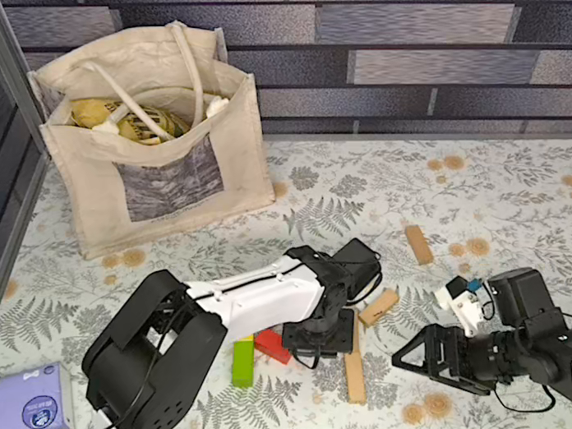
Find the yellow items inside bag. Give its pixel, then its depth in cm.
(88, 113), 92.3 cm
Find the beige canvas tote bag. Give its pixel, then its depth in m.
(150, 131), 0.915 m
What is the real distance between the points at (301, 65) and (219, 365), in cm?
57.1
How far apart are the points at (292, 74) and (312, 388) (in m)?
0.587
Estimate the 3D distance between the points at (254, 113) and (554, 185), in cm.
61.4
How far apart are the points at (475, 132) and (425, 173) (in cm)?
18.0
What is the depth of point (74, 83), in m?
0.958
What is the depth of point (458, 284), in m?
0.835
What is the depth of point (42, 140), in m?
0.847
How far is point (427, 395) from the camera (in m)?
0.898
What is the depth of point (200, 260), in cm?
105.3
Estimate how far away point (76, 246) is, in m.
1.055
